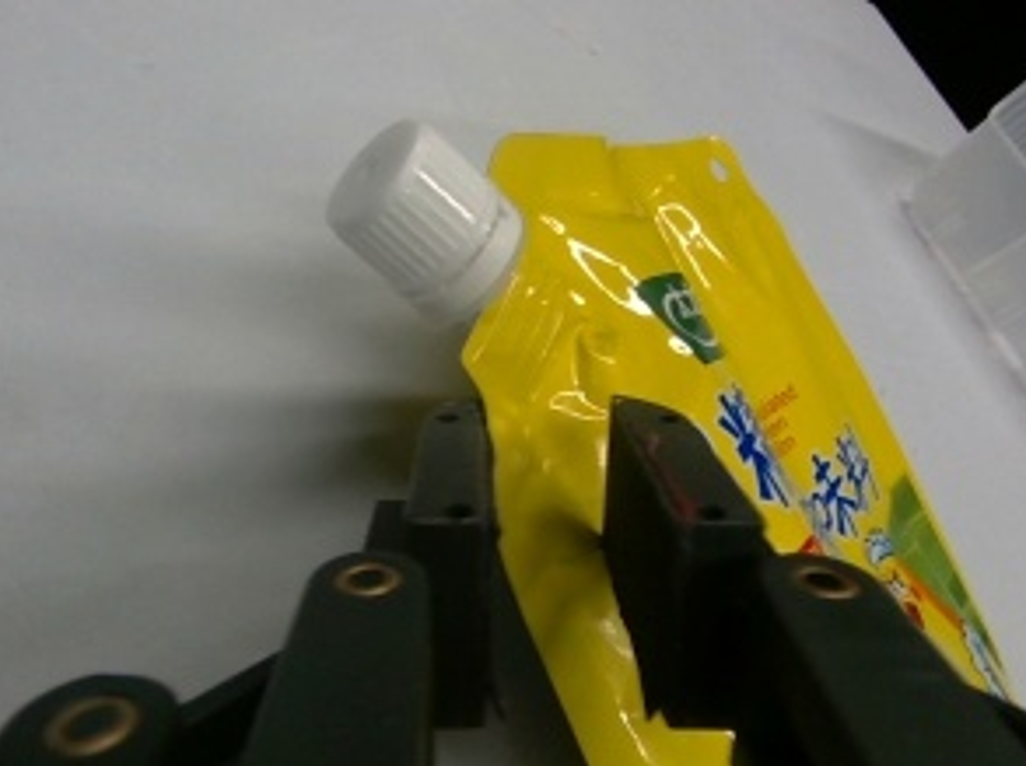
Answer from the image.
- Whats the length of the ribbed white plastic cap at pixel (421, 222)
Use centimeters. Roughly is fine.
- I'd say 3 cm.
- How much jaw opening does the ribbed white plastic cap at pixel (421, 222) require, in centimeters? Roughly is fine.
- 2 cm
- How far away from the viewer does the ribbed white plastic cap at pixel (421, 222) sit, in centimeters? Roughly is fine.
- About 10 cm from the camera.
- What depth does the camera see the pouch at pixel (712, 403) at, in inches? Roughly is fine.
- The camera is 5 in from the pouch at pixel (712, 403).
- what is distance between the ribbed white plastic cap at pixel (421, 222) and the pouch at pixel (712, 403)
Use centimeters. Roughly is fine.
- Looks like 6 cm.
